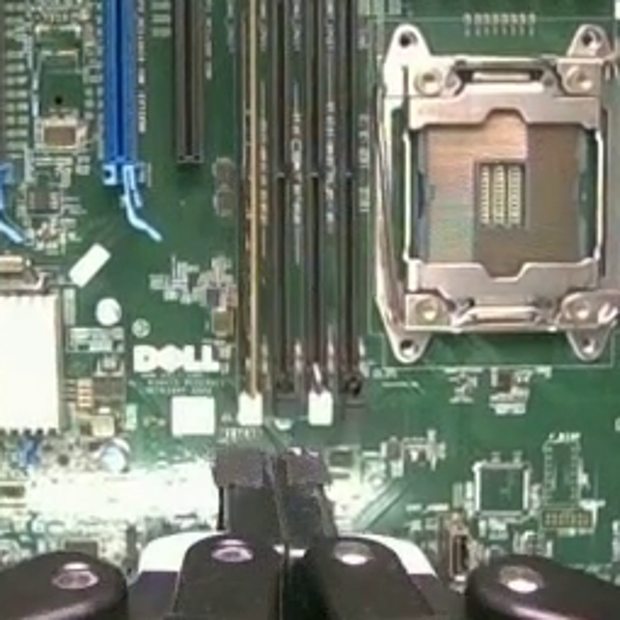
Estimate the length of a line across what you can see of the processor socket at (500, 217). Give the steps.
Actual size ~ 8.4 cm
Edges: (500, 57), (500, 331)
Size in pixels = 331 - 57 = 274 px
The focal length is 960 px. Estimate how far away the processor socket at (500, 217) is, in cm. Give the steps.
Distance = focal length * actual size / size in pixels = 960 * 8.4 / 274 = 29.4 cm
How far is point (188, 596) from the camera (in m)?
0.098
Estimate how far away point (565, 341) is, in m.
0.298
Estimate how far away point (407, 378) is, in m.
0.298
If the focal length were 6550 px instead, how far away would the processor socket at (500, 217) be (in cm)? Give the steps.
Distance = focal length * actual size / size in pixels = 6550 * 8.4 / 274 = 200.8 cm
